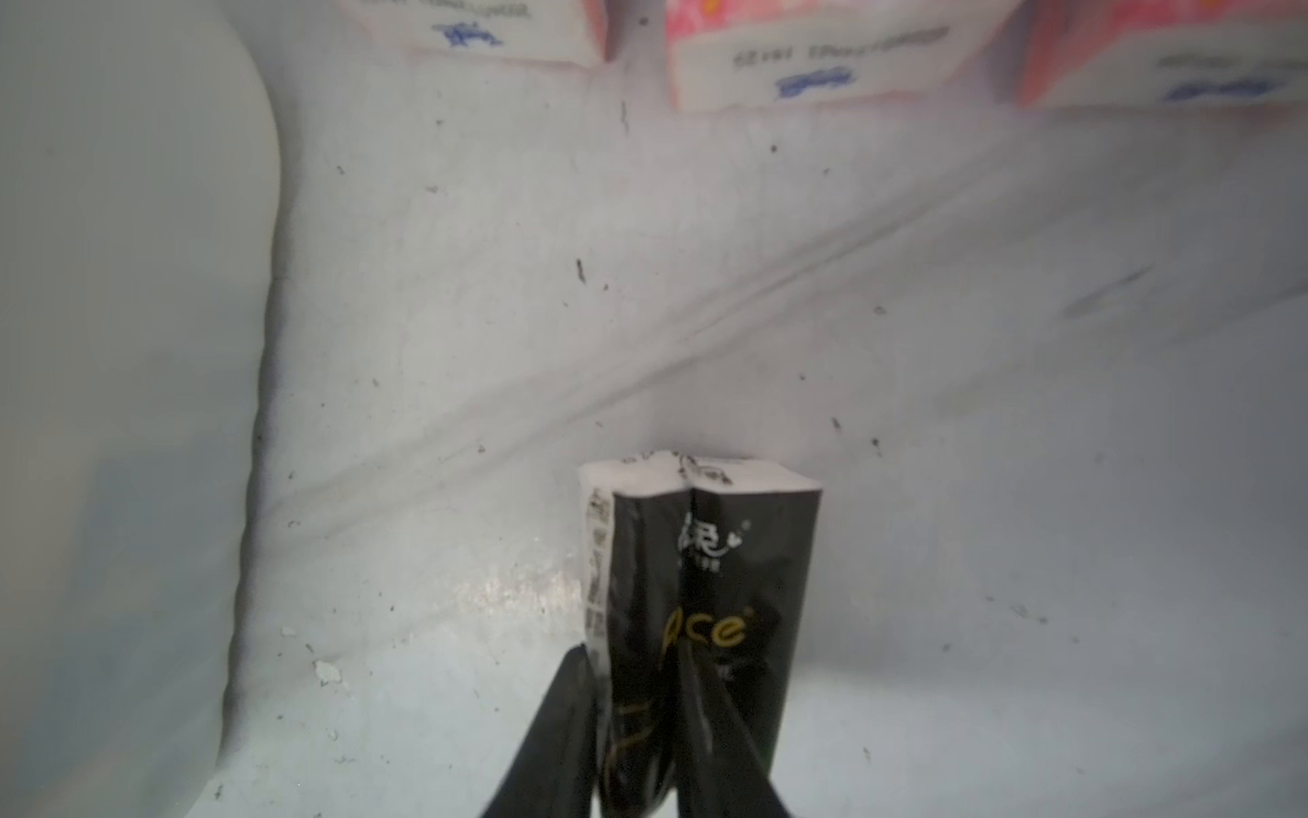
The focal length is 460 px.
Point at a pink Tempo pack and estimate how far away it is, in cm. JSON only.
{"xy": [751, 52], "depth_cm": 7.6}
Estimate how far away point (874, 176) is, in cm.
9.4
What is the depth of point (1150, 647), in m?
0.10
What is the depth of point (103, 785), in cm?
10.3
